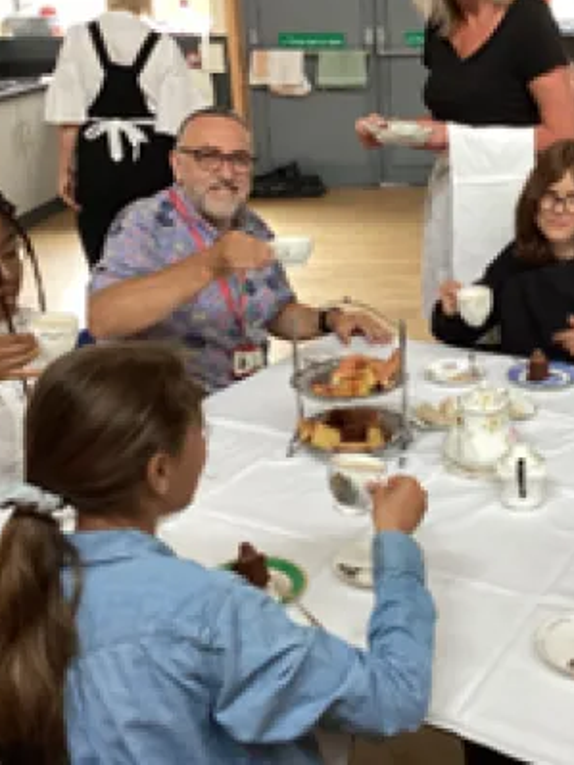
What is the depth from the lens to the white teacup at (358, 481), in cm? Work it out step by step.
Edge pixels: (327, 475), (387, 475)
Physical size parallel to the image plane ≈ 9.7 cm
Size in pixels = 387 - 327 = 60 px
Focal length ≈ 1010 px
Distance = focal length * physical size / size in pixels = 1010 * 9.7 / 60 = 163.3 cm
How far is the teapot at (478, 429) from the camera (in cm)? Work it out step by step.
Edge pixels: (478, 386), (478, 473)
Physical size parallel to the image plane ≈ 15.4 cm
Size in pixels = 473 - 386 = 87 px
Distance = focal length * physical size / size in pixels = 1010 * 15.4 / 87 = 178.8 cm
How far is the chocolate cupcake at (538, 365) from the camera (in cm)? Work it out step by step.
Edge pixels: (538, 348), (538, 382)
Physical size parallel to the image plane ≈ 7.4 cm
Size in pixels = 382 - 348 = 34 px
Distance = focal length * physical size / size in pixels = 1010 * 7.4 / 34 = 219.8 cm
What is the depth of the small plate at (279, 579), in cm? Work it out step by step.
Edge pixels: (228, 561), (296, 601)
Physical size parallel to the image plane ≈ 11.4 cm
Size in pixels = sqrt((296 - 228)^2 + (601 - 561)^2) = 79 px
Distance = focal length * physical size / size in pixels = 1010 * 11.4 / 79 = 145.7 cm
